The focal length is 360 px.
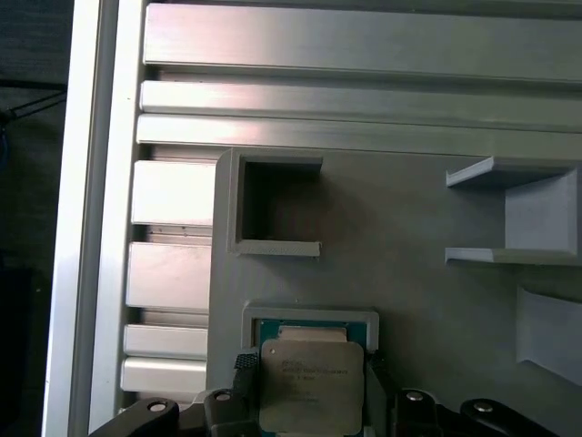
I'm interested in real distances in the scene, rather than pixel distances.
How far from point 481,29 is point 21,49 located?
1.35m

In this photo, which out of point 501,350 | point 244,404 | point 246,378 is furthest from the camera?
point 501,350

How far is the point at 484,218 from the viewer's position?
6.53 inches

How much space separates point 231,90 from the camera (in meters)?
0.18

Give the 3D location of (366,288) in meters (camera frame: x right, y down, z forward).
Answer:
(0.035, 0.030, 0.165)

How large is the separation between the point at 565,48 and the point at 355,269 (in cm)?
15.0

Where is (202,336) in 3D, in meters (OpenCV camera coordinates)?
(-0.042, 0.055, 0.172)

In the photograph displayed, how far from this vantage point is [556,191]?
0.439ft

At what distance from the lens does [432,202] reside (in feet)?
0.55

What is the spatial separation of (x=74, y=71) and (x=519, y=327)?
0.807 feet

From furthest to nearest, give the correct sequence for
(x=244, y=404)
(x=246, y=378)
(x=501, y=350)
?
1. (x=501, y=350)
2. (x=246, y=378)
3. (x=244, y=404)

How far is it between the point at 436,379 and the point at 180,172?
15.4cm

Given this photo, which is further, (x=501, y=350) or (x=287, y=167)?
(x=501, y=350)

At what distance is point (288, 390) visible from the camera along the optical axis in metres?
0.15

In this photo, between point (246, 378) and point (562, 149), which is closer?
point (246, 378)

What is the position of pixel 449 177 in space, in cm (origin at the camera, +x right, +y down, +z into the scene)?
(7.4, -2.0, 16.5)

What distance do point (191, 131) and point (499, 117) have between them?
151 millimetres

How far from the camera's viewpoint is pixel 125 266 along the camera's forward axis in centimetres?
17.5

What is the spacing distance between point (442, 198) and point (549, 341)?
7.3 centimetres

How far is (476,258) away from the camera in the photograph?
0.14 metres

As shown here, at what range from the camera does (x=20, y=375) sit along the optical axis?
100.2 centimetres

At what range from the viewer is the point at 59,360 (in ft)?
0.57

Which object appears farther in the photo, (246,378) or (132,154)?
(132,154)
